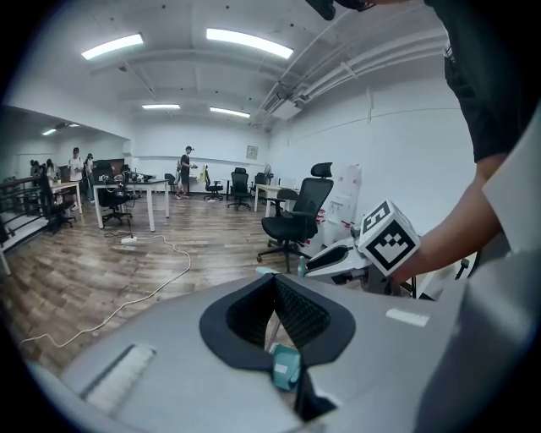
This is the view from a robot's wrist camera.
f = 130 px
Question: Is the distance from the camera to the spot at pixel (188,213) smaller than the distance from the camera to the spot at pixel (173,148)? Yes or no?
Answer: Yes

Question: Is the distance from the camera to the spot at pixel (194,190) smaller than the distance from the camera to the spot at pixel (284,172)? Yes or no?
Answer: No

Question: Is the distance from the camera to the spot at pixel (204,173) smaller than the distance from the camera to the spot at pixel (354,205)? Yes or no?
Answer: No

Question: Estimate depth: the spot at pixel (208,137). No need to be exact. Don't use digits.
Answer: Fourteen feet

